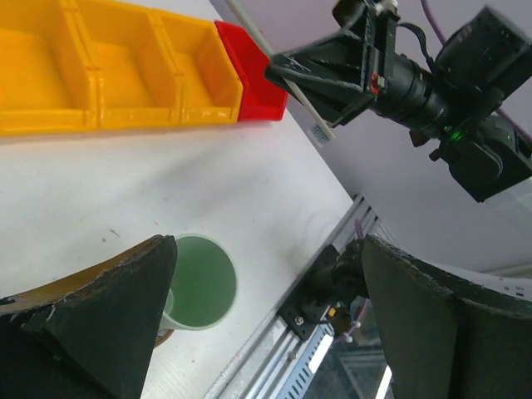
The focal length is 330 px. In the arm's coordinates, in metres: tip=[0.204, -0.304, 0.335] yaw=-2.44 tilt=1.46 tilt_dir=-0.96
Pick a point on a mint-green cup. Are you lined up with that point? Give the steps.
Mint-green cup: at (202, 294)
Going straight down, the gripper lands at: (98, 334)
Error right in the image ≈ 0.074 m
Error up in the image ≈ 0.037 m
Image right, in the arm's axes = (cos(yaw), sin(yaw)) = (cos(-2.44), sin(-2.44)) = (-0.764, -0.645)
Image up, in the arm's axes = (-sin(yaw), cos(yaw)) = (0.645, -0.764)
Move = error right × image right + error up × image up = 0.074 × (-0.764, -0.645) + 0.037 × (0.645, -0.764) = (-0.033, -0.076) m
Goal = tip + move = (0.204, -0.304) + (-0.033, -0.076) = (0.171, -0.380) m
Distance to move = √((-0.033)² + (-0.076)²) = 0.083 m
Lined up (within 0.02 m)? 0.083 ≥ 0.02, so no
